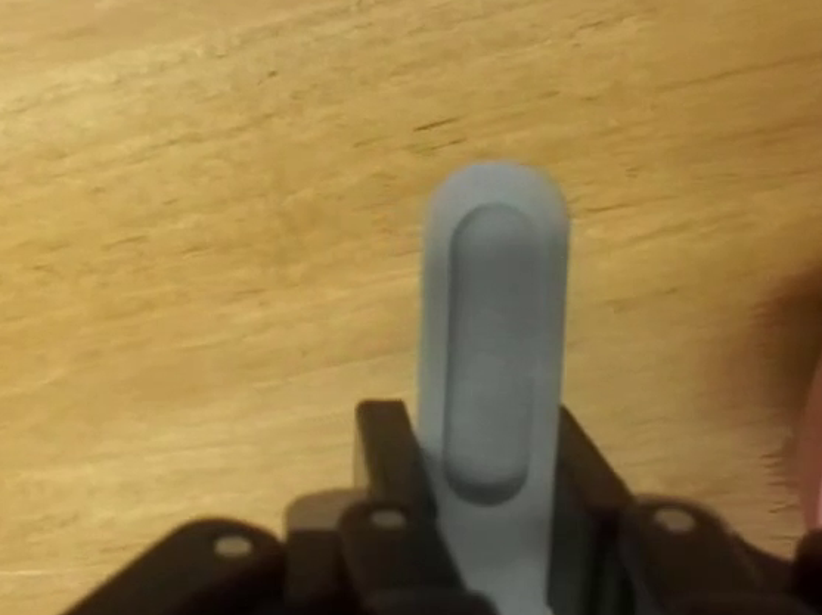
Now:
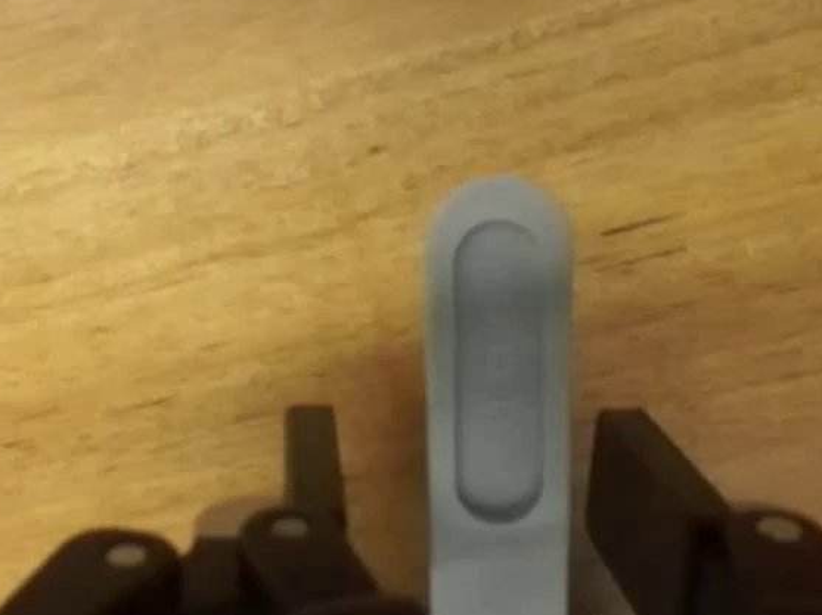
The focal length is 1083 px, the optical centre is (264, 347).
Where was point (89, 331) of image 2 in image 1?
[90, 191]
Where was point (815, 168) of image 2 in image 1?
[545, 89]
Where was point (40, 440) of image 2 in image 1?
[58, 264]
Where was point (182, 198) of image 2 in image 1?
[150, 103]
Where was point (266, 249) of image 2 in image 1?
[204, 138]
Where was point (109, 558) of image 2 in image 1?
on the gripper
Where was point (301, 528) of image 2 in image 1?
on the gripper
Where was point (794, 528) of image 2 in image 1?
on the gripper
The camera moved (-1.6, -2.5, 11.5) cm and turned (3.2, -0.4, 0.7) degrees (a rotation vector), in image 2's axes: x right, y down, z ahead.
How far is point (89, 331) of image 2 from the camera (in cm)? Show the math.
Match in image 1: (90, 191)
Lens distortion: small
Without the rotation = (90, 191) rotated by (-3.2, 0.4, -0.7) degrees = (97, 255)
Shift in y = 255 - 331 = -76 px
Pixels from centre = 255 - 347 = -92 px
Depth = (focal length × move down - pixels from centre × move ahead) / shift = (1083 × (-2.5) - (-92) × 11.5) / (-76) = (-2707.5 - (-1058)) / (-76) = -1649.5 / (-76) = 21.7 cm
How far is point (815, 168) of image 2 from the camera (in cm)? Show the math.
Match in image 1: (545, 89)
Lens distortion: small
Without the rotation = (545, 89) rotated by (-3.2, 0.4, -0.7) degrees = (547, 148)
Shift in x = 547 - 815 = -268 px
Pixels from centre = 547 - 264 = 283 px
Depth = (focal length × move right - pixels from centre × move ahead) / shift = (1083 × (-1.6) - 283 × 11.5) / (-268) = (-1732.8 - 3254.5) / (-268) = -4987.3 / (-268) = 18.6 cm
